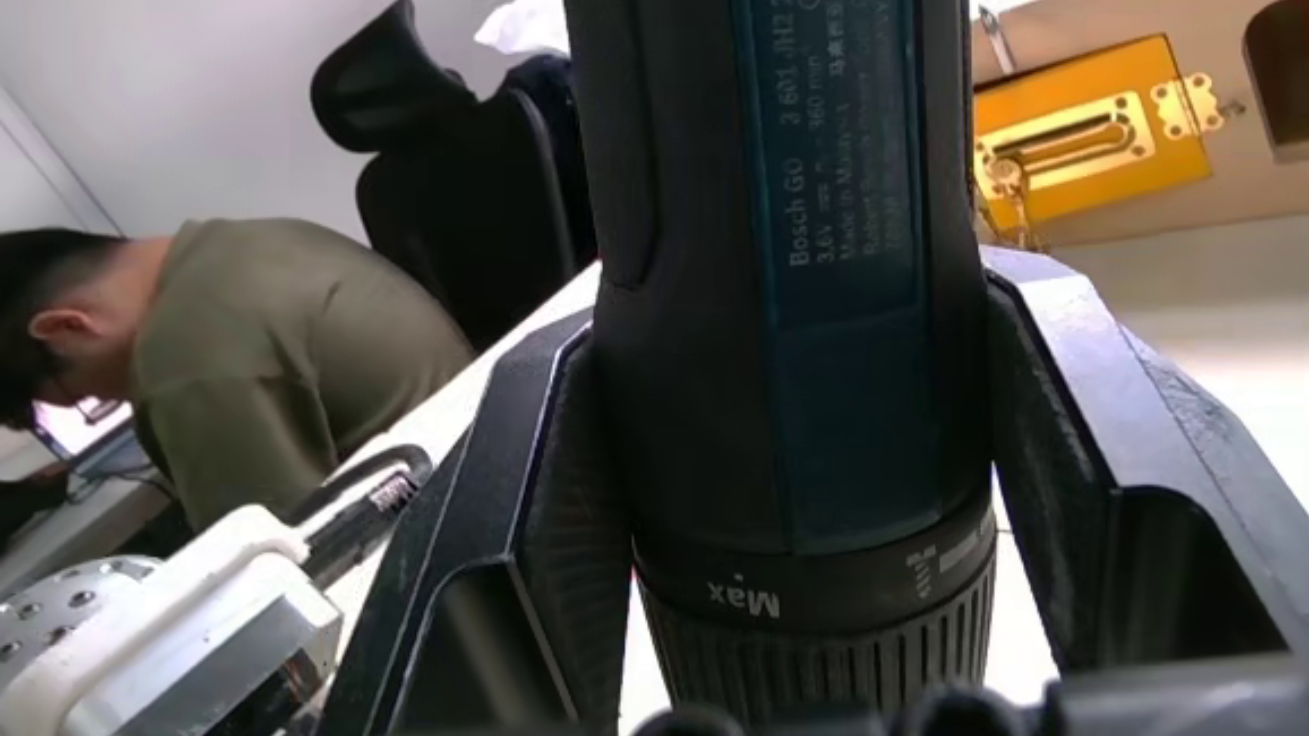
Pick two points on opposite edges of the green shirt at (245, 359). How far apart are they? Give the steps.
True size ≈ 28.6 cm
Edge pixels: (140, 443), (376, 256)
Size in pixels = sqrt((376 - 140)^2 + (443 - 256)^2) = 301 px
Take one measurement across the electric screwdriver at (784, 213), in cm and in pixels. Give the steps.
True size ≈ 3.1 cm
Edge pixels: (596, 223), (969, 205)
Size in pixels = sqrt((969 - 596)^2 + (223 - 205)^2) = 373 px
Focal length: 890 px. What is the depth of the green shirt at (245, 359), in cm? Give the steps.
Distance = focal length * true size / size in pixels = 890 * 28.6 / 301 = 84.6 cm
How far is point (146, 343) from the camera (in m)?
0.87
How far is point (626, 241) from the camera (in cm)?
7.4
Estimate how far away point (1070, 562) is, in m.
0.07
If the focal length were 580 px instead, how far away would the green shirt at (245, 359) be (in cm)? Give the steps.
Distance = focal length * true size / size in pixels = 580 * 28.6 / 301 = 55.1 cm
